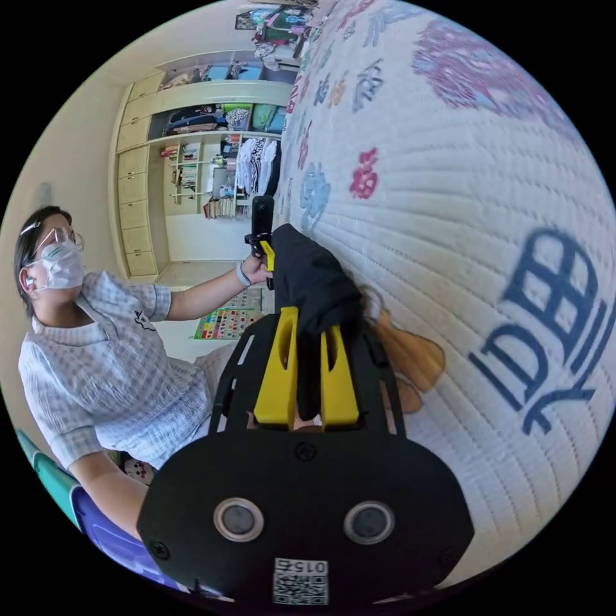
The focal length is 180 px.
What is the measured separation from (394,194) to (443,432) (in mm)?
133

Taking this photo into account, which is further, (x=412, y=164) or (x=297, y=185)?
(x=297, y=185)

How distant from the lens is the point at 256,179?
691 millimetres

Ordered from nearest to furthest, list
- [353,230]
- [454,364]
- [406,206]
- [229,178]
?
1. [454,364]
2. [406,206]
3. [353,230]
4. [229,178]

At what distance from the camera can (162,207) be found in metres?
1.940

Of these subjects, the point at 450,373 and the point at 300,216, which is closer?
the point at 450,373

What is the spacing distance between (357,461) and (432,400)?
57mm

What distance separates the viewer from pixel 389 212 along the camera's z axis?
97 mm

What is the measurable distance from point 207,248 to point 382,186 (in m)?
3.133

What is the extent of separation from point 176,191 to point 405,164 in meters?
3.072

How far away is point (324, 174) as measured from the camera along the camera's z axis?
7.20 inches

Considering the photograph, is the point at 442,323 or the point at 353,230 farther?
the point at 353,230

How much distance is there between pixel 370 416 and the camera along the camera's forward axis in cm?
5.8

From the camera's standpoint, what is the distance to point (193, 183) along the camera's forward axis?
1.847m

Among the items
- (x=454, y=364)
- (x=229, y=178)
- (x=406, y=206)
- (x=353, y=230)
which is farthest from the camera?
(x=229, y=178)

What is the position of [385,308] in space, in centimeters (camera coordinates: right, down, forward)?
(5.0, -0.2, 10.8)

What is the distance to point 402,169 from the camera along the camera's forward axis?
0.254 feet

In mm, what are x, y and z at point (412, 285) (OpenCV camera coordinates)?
(56, -14, 86)

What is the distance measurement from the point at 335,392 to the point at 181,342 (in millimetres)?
1780

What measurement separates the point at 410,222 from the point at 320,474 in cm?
11.5

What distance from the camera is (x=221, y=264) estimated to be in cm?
272.3

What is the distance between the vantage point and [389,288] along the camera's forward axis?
0.341 feet

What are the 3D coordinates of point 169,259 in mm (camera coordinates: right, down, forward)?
(-2329, -886, 2481)
